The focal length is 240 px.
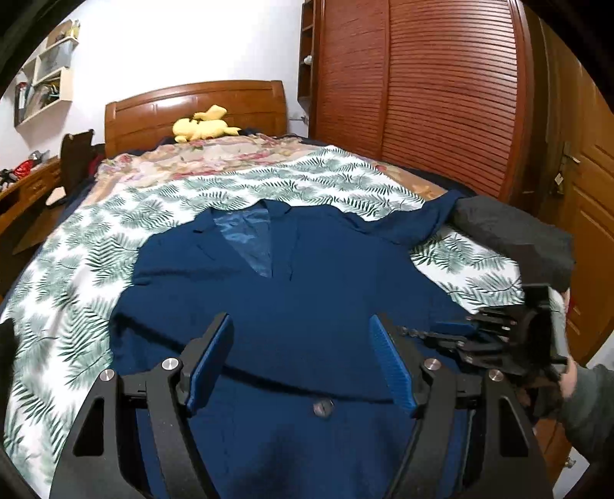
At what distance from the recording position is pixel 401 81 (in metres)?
0.72

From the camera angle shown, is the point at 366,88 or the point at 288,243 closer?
the point at 288,243

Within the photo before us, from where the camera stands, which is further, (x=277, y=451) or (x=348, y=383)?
(x=348, y=383)

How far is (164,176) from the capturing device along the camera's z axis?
2.641 ft

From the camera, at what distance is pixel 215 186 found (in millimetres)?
664

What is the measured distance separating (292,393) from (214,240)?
0.31 m

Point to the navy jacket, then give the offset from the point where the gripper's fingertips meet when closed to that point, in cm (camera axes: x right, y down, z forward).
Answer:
(291, 276), offset (-1.4, -1.2, 20.1)

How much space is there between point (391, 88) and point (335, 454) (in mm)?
1173

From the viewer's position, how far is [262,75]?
133.8 cm

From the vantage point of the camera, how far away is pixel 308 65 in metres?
1.31

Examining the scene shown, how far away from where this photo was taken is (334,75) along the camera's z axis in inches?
42.05

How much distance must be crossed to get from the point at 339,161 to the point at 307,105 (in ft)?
3.54

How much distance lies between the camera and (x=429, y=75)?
0.60m

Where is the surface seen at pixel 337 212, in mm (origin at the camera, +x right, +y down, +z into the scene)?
(73, -99, 472)

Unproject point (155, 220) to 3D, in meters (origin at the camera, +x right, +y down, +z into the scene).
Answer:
(-0.345, -0.095, 0.482)

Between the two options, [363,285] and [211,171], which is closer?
[363,285]

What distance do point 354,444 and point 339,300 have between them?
0.18 metres

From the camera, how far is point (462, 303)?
0.28 m
